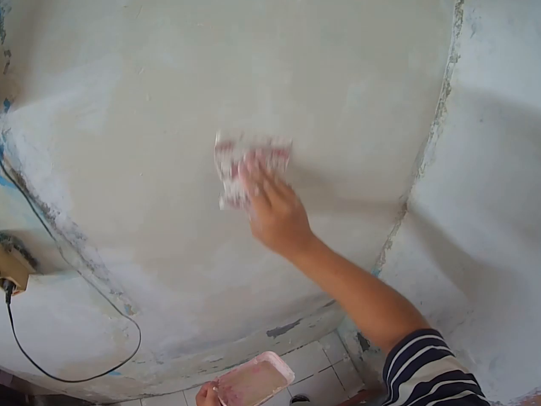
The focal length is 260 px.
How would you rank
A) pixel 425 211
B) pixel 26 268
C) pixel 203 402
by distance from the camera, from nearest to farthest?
1. pixel 26 268
2. pixel 203 402
3. pixel 425 211

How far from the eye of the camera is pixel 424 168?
0.64 m

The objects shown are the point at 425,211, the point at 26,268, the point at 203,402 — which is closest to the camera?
the point at 26,268

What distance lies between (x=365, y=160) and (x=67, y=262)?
628mm

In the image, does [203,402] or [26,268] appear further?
[203,402]

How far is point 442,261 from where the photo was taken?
0.65 m

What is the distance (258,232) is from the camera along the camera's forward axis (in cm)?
38.6

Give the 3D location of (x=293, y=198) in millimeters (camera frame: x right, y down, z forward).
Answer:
(33, -7, 384)

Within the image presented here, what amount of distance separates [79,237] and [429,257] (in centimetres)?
89.0

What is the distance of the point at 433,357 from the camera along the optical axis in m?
0.26

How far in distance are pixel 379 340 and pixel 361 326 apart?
40 mm

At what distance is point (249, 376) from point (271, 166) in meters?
0.51

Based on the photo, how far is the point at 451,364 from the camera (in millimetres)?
217

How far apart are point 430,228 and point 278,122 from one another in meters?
0.58

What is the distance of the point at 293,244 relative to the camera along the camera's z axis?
378mm

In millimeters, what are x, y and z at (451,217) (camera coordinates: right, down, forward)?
(494, 33, 586)

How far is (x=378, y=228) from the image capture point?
30.70 inches

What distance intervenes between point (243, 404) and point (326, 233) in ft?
1.56

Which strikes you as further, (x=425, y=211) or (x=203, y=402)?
(x=425, y=211)

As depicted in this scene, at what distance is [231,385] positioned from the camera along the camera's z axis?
53.2cm

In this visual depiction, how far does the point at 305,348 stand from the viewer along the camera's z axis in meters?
1.44

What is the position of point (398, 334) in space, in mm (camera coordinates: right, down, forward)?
(205, 199, 336)
